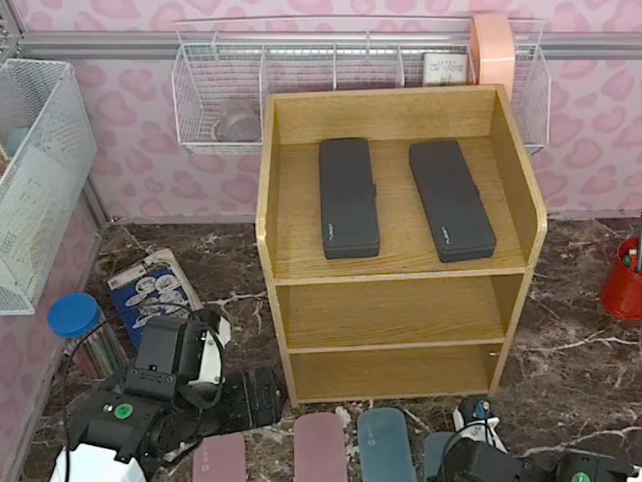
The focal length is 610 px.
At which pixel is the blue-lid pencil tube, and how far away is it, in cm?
(93, 350), 87.5 cm
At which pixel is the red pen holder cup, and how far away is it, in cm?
(639, 275), 102.3 cm
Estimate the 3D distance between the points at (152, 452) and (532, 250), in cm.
45.6
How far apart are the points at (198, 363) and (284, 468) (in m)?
0.350
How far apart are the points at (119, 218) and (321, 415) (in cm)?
63.5
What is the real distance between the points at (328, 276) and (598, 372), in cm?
53.9
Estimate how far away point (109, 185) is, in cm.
120.7
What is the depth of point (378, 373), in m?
0.988
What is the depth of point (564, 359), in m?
1.026
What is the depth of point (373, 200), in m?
0.792
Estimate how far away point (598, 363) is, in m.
1.024
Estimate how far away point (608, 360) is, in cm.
102.6
